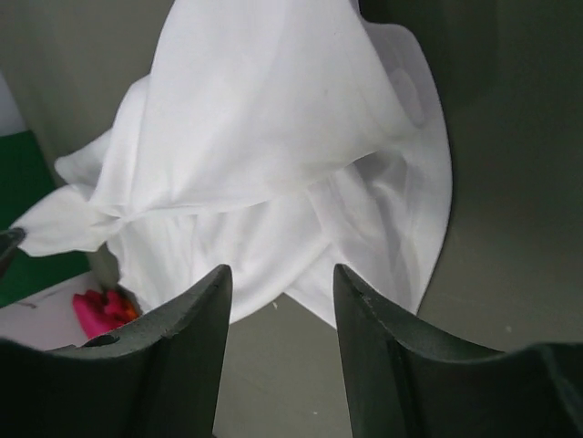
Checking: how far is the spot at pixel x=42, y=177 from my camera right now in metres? 0.645
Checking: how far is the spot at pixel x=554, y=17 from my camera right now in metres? 0.106
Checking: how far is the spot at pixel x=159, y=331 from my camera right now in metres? 0.079
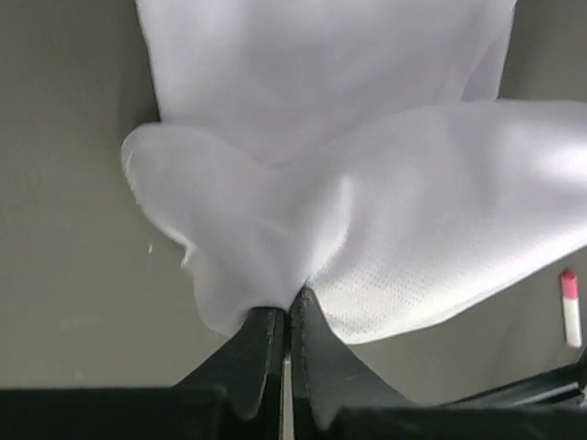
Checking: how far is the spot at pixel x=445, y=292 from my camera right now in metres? 0.163
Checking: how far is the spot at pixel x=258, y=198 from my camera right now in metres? 0.158
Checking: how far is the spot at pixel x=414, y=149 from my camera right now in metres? 0.174
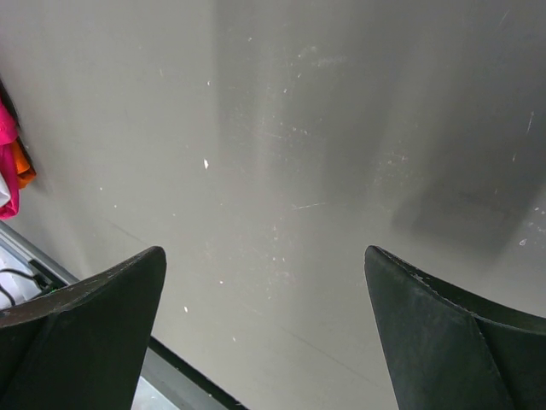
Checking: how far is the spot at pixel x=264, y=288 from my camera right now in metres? 0.244
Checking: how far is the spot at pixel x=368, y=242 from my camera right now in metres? 0.172
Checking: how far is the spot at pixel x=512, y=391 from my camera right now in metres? 0.062
